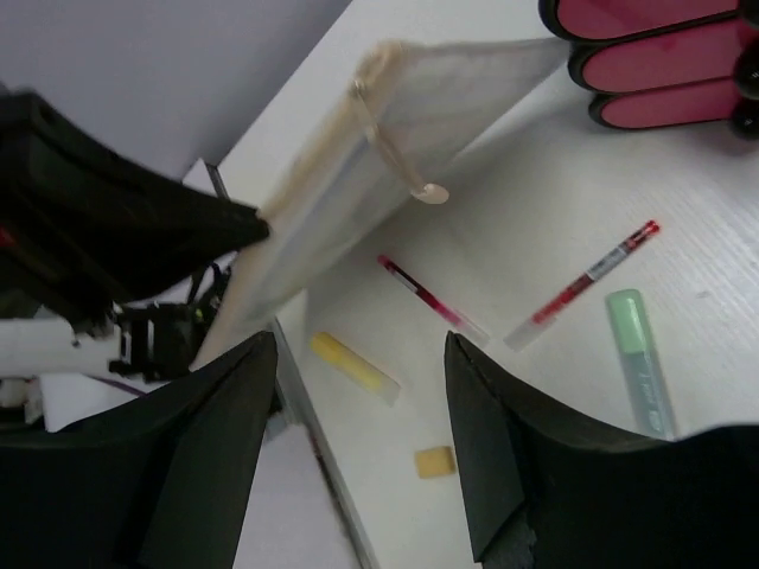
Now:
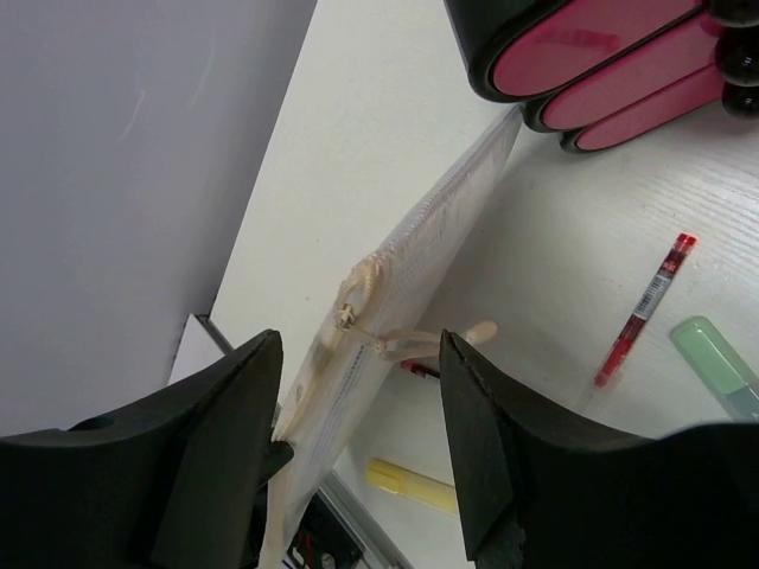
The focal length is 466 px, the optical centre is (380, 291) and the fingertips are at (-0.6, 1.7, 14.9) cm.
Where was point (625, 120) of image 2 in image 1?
[646, 104]
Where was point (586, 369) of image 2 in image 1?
[529, 306]
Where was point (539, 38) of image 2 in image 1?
out of view
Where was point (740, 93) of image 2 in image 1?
[744, 113]
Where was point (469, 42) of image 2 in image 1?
out of view
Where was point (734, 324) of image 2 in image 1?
[659, 304]
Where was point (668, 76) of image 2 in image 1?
[693, 73]
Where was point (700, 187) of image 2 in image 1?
[681, 188]
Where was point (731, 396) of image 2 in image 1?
[629, 355]
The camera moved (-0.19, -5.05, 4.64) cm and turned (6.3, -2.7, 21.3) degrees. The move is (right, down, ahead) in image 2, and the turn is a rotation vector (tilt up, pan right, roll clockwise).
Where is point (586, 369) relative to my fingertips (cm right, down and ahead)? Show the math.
Same point in image 1: (529, 306)
Lens distortion: small
Without the rotation = (529, 306) rotated by (-6.3, 2.7, -21.3) degrees = (558, 297)
Disparity in y = 297 − 369 = -72 px
Pixels from centre = 297 − 291 = 6 px
Depth = (focal length × move down − pixels from centre × move ahead) ÷ disparity = (466 × (-5.05) − 6 × 4.64) ÷ (-72) = (-2353.3 − 27.84) ÷ (-72) = -2381.14 ÷ (-72) = 33.1 cm
Right of the camera ≈ 14.8 cm
Down from the camera ≈ 5.6 cm
From the fingertips = (right, down, depth) − fingertips = (14.8, 5.6, 33.1) − (-0.6, 1.7, 14.9) = (15.4, 3.9, 18.2) cm
Between the fingers? no
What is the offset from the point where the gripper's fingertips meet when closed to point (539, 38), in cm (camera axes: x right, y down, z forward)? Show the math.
Same point in image 1: out of view, so can't triangulate
Estimated depth ≈ 17.5 cm
Right of the camera = (x − centre x) × depth ÷ focal length = (539 − 380) × 17.5 ÷ 466 = 6.0 cm
Down from the camera = (y − centre y) × depth ÷ focal length = (38 − 291) × 17.5 ÷ 466 = -9.5 cm
From the fingertips = (right, down, depth) − fingertips = (6.0, -9.5, 17.5) − (-0.6, 1.7, 14.9) = (6.6, -11.2, 2.6) cm
Between the fingers? no
